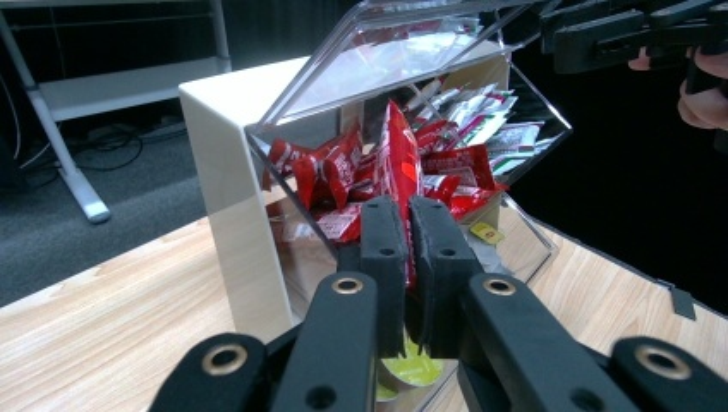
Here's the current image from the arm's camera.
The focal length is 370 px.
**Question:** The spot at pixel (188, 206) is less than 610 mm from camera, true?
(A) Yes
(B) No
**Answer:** B

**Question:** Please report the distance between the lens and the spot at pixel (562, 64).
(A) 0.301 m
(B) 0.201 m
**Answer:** B

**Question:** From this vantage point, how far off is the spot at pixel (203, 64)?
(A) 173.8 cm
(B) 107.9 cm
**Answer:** A

